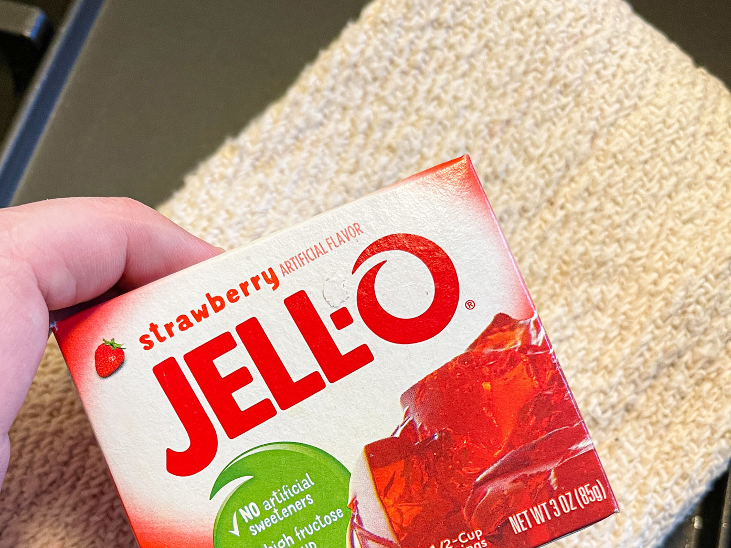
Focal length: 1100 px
Q1. Estimate the distance between the camera and the strawberry jell-o package. Give it in m.
A1. 0.204 metres

